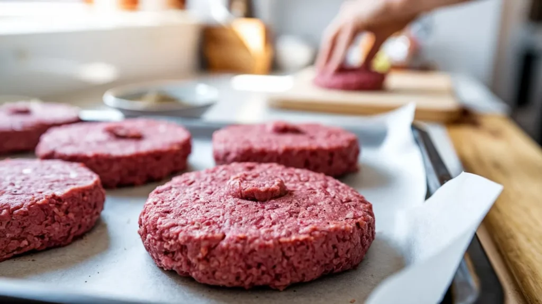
Query: distance from camera to the small white dish? (Unit: inches) Answer in JSON.
Result: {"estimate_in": 40}
Query: For this image, determine the depth of the spot at (34, 87). (Unit: inches) Answer in JSON.
Result: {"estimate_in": 41}
Query: Between the wooden cutting board and the spot at (159, 38), which is at greater depth? Answer in JSON.
Result: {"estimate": "spot at (159, 38)"}
